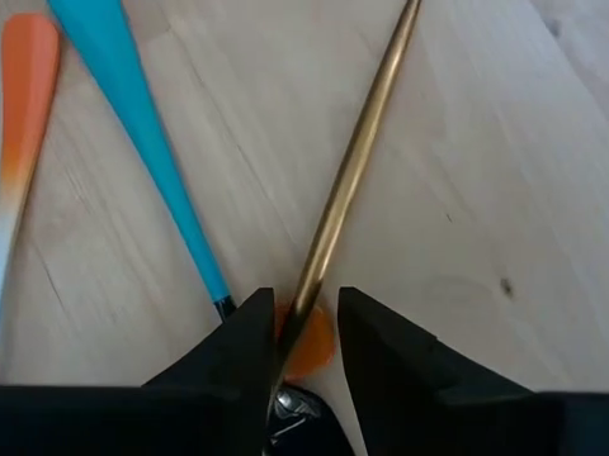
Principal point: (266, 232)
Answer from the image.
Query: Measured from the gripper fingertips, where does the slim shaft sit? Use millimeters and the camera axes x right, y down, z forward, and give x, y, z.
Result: (17, -45, 6)
